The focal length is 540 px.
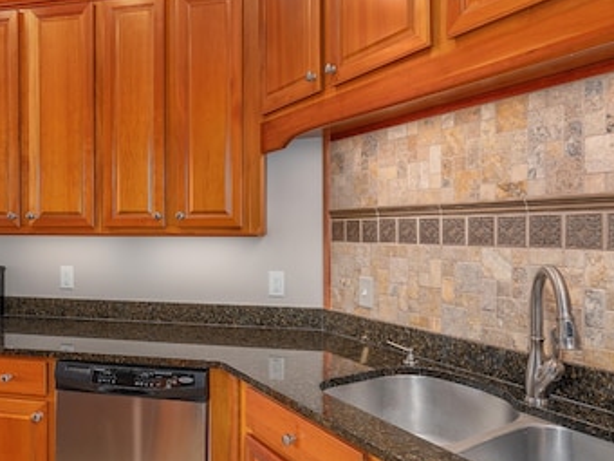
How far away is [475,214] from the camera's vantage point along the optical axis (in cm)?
164

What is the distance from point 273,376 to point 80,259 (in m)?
1.54

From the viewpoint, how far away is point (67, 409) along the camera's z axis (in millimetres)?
1971

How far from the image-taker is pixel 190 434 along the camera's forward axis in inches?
72.9

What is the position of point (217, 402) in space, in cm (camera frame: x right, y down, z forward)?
(-31, 59, 185)

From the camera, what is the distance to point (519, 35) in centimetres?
114

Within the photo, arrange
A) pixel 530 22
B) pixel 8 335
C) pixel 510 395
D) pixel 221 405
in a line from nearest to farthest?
pixel 530 22 < pixel 510 395 < pixel 221 405 < pixel 8 335

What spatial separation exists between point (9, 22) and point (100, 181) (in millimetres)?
836

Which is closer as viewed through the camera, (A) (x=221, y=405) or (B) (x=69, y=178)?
(A) (x=221, y=405)

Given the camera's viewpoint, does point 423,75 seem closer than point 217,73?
Yes

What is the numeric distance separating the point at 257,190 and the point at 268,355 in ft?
2.30

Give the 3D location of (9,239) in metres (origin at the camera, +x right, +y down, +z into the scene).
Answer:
(-1.52, 0.05, 2.79)

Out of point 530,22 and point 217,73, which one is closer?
point 530,22

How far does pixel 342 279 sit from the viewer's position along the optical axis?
2.26 metres

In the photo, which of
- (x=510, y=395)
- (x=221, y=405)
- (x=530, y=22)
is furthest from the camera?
(x=221, y=405)

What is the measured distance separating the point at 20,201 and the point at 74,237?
339 millimetres

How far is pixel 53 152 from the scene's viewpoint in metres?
2.44

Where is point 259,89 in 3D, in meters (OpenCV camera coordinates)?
(-0.19, -0.56, 2.23)

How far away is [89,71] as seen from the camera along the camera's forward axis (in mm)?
2413

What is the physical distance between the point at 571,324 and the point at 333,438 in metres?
0.60

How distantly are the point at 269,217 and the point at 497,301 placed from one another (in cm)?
121

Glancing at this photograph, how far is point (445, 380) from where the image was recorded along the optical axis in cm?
159

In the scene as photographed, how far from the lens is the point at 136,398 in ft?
6.22
